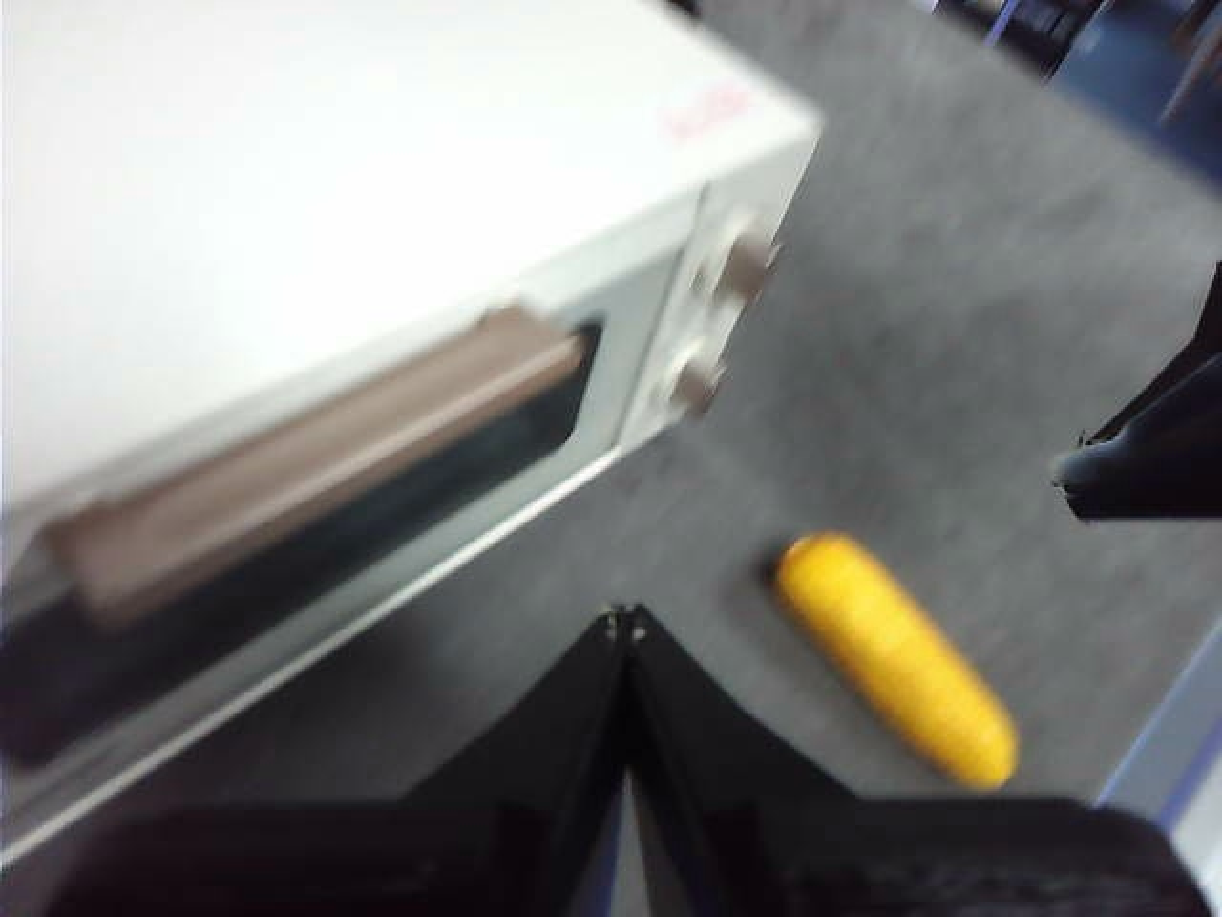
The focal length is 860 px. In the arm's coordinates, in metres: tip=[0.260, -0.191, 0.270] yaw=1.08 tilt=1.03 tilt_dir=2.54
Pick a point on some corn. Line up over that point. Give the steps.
Corn: pixel (837, 591)
Spot straight below the gripper: below the image
Error right in the image ≈ 0.138 m
Error up in the image ≈ 0.146 m
Image right, in the arm's axes = (cos(yaw), sin(yaw)) = (cos(1.08), sin(1.08)) = (0.471, 0.882)
Image up, in the arm's axes = (-sin(yaw), cos(yaw)) = (-0.882, 0.471)
Move = error right · image right + error up · image up = 0.138 · (0.471, 0.882) + 0.146 · (-0.882, 0.471) = (-0.064, 0.190) m
Target = tip + move = (0.260, -0.191) + (-0.064, 0.190) = (0.196, -0.001) m
Length of the move = √((-0.064)² + 0.190²) = 0.200 m
Already lined up (within 0.02 m)? 0.200 ≥ 0.02, so no
